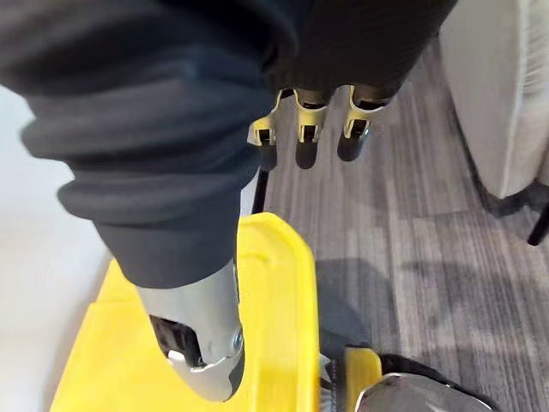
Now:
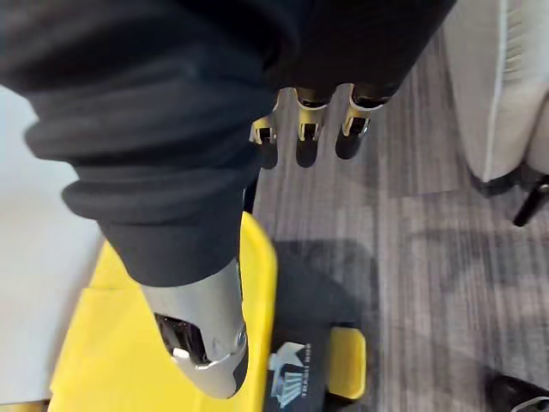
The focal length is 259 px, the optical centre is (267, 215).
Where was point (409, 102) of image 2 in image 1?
[412, 131]
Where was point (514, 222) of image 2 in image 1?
[528, 241]
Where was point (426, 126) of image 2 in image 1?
[430, 152]
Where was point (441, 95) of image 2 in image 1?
[442, 124]
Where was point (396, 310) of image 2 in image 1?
[417, 334]
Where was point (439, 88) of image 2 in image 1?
[439, 118]
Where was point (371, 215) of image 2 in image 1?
[382, 236]
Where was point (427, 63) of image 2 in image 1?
[426, 97]
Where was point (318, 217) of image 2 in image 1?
[328, 239]
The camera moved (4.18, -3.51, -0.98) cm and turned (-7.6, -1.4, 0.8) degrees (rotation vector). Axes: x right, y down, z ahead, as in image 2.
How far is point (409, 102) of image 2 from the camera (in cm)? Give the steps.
Match in image 1: (412, 131)
Lens distortion: small
Corrected for the turn = (412, 131) rotated by (7.6, 1.4, -0.8) degrees = (427, 87)
Parallax in x = 427 - 409 = 18 px
Pixels from centre = 427 - 267 = 160 px
Depth = (focal length × move right - pixels from centre × move ahead) / parallax = (259 × 4.18 - 160 × (-0.98)) / 18 = (1082.62 - (-156.8)) / 18 = 1239.42 / 18 = 68.9 cm
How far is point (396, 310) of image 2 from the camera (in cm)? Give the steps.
Match in image 1: (417, 334)
Lens distortion: small
Corrected for the turn = (417, 334) rotated by (7.6, 1.4, -0.8) degrees = (419, 294)
Parallax in x = 419 - 396 = 23 px
Pixels from centre = 419 - 267 = 152 px
Depth = (focal length × move right - pixels from centre × move ahead) / parallax = (259 × 4.18 - 152 × (-0.98)) / 23 = (1082.62 - (-148.96)) / 23 = 1231.58 / 23 = 53.5 cm
